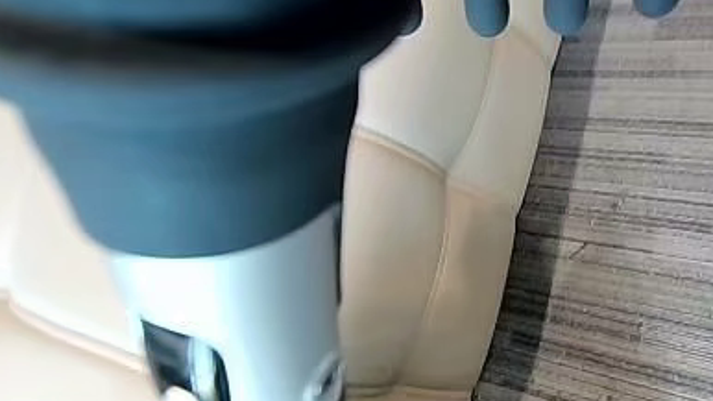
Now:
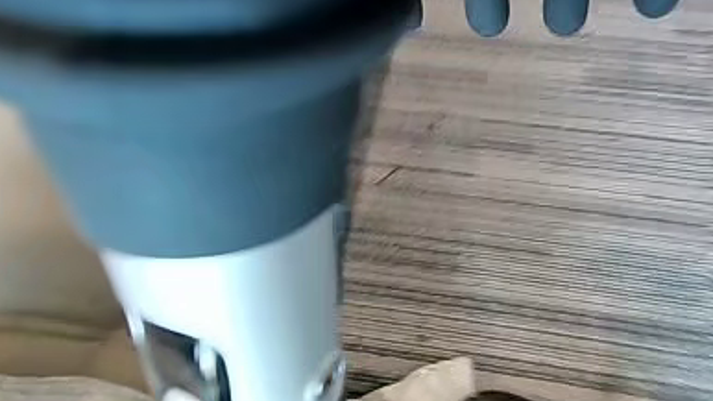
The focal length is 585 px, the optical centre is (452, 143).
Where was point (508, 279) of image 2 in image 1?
[687, 354]
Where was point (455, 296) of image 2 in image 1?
[638, 364]
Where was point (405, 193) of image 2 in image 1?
[593, 266]
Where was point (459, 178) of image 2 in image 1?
[640, 254]
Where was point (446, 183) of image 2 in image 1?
[626, 259]
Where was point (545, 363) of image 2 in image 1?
out of view
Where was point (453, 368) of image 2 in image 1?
out of view
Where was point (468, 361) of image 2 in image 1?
out of view
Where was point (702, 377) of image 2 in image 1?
out of view
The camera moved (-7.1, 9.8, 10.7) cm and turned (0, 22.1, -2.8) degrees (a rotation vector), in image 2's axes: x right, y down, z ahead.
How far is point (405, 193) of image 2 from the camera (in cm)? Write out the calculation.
In image 1: (593, 266)
Lens distortion: small
With the camera's turn undone = (593, 266) rotated by (0, -22.1, 2.8) degrees = (358, 265)
Disparity in y = 265 - 193 = 72 px
Pixels from centre = 265 - 143 = 122 px
Depth = (focal length * move down - pixels from centre * move ahead) / disparity = (585 * 9.8 - 122 * 10.7) / 72 = (5733 - 1305.4) / 72 = 4427.6 / 72 = 61.5 cm
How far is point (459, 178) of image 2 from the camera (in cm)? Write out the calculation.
In image 1: (640, 254)
Lens distortion: small
With the camera's turn undone = (640, 254) rotated by (0, -22.1, 2.8) degrees = (403, 252)
Disparity in y = 252 - 178 = 74 px
Pixels from centre = 252 - 143 = 109 px
Depth = (focal length * move down - pixels from centre * move ahead) / disparity = (585 * 9.8 - 109 * 10.7) / 74 = (5733 - 1166.3) / 74 = 4566.7 / 74 = 61.7 cm
